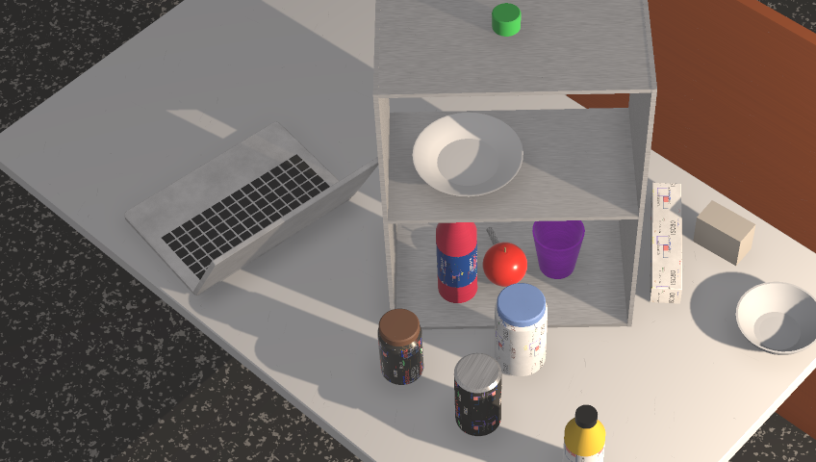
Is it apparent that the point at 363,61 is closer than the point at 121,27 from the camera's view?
Yes

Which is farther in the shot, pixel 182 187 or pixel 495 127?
pixel 182 187

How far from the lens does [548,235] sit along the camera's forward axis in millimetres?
2660

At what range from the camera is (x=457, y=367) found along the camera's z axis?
242.7cm

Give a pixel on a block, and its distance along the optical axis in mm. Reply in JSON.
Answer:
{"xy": [724, 233], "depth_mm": 2634}

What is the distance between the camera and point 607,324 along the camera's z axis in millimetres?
2604

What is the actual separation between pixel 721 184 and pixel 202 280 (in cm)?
95.9

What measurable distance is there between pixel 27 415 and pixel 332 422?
1.089 metres

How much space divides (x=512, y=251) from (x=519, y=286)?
13.8 centimetres

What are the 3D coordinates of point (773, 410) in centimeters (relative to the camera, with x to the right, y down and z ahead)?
(52.7, 25.9, 252.9)

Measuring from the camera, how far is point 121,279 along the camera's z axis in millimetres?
3603

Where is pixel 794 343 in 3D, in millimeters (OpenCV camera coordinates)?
(567, 165, 2572)

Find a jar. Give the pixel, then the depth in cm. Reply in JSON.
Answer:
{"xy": [400, 346], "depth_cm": 248.1}

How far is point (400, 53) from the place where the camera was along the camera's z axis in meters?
2.255

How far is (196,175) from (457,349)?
0.533 metres

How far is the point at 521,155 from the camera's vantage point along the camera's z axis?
244.8 centimetres

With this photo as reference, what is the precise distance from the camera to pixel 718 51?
2804 millimetres

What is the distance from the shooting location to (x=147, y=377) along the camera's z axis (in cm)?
345.1

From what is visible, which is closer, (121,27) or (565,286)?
(565,286)
